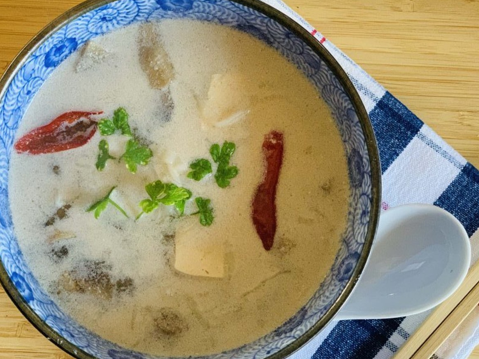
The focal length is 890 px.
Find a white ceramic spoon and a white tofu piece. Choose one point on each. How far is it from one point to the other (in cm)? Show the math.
White ceramic spoon: at (384, 280), depth ≈ 35.4 cm
White tofu piece: at (225, 101), depth ≈ 34.5 cm
Gap across the image ≈ 9.5 cm
Depth gap = 35.4 − 34.5 = 0.9 cm
Straight-line distance = √(gap across the image² + depth gap²) = √(9.5² + 0.9²) = 9.5 cm
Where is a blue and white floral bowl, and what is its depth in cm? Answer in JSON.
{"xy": [121, 17], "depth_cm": 33.9}
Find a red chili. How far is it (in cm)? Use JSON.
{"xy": [268, 189], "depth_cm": 34.3}
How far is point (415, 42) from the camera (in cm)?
39.2
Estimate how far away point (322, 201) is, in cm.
34.2
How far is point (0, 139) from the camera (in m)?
0.33
